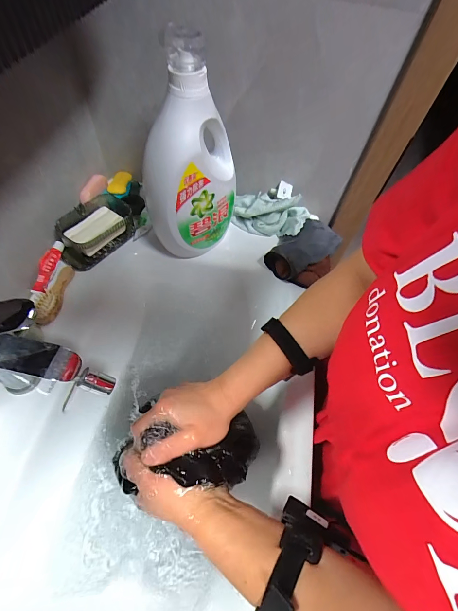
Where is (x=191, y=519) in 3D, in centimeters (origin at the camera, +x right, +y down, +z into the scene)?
(-3.8, 21.6, 29.5)

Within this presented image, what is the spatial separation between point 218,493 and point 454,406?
0.819 feet

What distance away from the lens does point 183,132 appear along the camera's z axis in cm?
44.7

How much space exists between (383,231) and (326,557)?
29.3 cm

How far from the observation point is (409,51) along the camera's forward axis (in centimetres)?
43.4

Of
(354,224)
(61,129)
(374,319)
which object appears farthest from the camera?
(354,224)

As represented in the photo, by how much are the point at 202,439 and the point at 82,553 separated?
0.969 ft

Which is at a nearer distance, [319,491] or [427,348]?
[427,348]

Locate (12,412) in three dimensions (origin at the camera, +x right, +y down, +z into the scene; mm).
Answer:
(-350, 172, 474)

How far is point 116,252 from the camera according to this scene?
592 mm

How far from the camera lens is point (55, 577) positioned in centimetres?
39.6

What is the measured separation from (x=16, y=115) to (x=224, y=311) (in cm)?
47.3

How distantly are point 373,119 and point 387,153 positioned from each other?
0.214 ft

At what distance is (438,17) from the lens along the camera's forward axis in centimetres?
38.4

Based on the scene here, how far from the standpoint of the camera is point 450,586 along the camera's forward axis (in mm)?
137

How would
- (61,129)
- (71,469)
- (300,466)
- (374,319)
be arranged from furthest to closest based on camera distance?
1. (61,129)
2. (71,469)
3. (300,466)
4. (374,319)

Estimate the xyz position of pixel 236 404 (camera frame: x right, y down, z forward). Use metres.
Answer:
(0.009, 0.115, 0.341)

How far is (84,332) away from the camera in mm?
533

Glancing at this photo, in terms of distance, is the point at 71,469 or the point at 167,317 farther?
the point at 167,317

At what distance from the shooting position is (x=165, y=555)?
43.0 cm

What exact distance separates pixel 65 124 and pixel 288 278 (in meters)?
0.51

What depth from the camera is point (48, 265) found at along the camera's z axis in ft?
1.79
